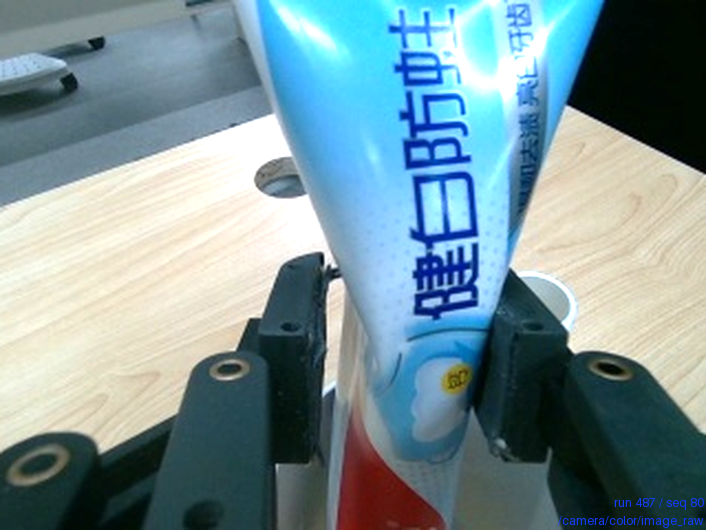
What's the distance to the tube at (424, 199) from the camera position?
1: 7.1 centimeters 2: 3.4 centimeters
1
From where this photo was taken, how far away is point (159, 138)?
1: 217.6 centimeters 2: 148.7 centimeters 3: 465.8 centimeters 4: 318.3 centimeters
2
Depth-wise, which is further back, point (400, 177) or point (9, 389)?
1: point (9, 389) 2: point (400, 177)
1
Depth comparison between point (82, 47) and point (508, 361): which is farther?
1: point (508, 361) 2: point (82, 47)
2
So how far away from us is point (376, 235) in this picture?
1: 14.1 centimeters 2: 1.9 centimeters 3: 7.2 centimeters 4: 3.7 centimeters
3
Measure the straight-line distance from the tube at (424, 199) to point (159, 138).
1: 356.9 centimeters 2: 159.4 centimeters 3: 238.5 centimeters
2
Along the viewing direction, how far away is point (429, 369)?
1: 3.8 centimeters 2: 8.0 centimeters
2
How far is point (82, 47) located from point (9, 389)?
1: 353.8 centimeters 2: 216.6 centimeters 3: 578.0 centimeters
2
